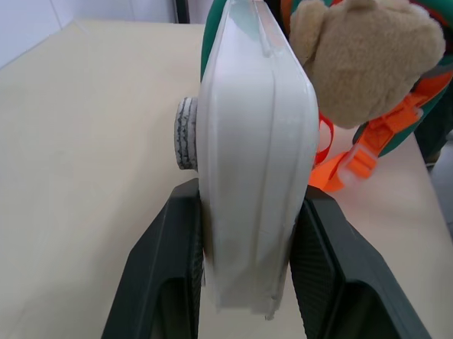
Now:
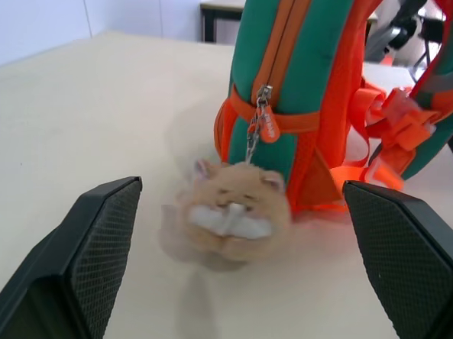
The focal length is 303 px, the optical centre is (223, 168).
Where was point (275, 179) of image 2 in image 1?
moved
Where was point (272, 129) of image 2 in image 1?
moved
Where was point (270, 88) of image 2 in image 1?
moved
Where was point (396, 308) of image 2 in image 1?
on the gripper
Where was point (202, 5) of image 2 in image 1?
out of view
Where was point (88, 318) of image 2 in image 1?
on the gripper
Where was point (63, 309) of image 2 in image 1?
on the gripper
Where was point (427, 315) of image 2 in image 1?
on the gripper
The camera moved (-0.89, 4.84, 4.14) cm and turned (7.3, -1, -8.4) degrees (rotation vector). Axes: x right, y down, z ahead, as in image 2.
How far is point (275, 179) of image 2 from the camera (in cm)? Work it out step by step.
In image 1: it moved, so can't triangulate
Depth by eye ≈ 19.3 cm
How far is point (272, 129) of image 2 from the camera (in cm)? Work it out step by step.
In image 1: it moved, so can't triangulate
Depth by eye ≈ 18.6 cm
